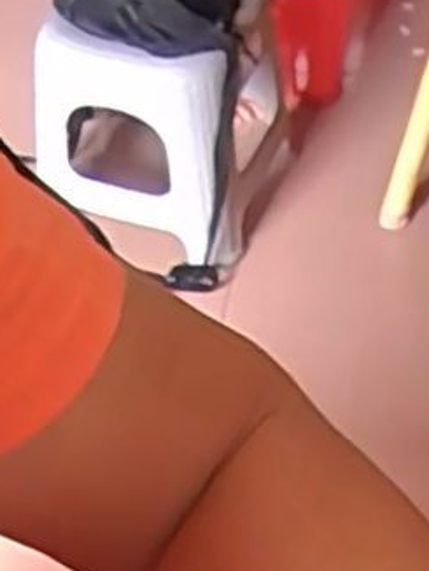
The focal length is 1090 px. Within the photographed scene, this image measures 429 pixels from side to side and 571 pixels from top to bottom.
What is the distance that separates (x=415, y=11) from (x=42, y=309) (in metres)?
1.69

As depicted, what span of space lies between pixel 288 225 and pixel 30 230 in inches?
51.83

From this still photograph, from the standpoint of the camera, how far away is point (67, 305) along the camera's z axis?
277mm

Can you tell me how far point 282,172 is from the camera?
1.64m

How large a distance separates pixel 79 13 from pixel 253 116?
40.1cm

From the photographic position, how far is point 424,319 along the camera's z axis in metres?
1.50

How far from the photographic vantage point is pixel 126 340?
32.0 cm

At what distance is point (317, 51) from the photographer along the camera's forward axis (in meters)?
1.79

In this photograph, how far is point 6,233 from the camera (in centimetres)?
26.8

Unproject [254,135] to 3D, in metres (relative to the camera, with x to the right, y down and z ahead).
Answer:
(0.060, -0.224, 1.650)

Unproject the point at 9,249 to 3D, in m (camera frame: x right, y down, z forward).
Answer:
(-0.050, -0.009, 0.268)

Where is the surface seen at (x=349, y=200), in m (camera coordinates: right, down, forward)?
(0.191, -0.120, 1.563)

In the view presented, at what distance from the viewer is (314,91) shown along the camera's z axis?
1.83m

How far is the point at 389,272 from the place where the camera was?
1551 millimetres

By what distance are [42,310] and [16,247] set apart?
0.02 m

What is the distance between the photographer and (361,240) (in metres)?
1.56
